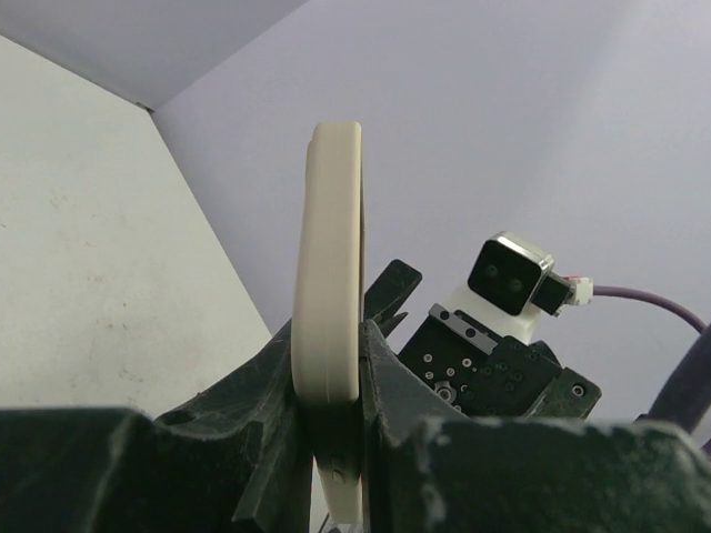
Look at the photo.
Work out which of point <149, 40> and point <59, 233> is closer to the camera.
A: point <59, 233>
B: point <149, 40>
A
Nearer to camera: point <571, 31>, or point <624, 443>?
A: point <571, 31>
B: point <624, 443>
B
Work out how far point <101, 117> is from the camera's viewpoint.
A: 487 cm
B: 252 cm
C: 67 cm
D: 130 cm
C
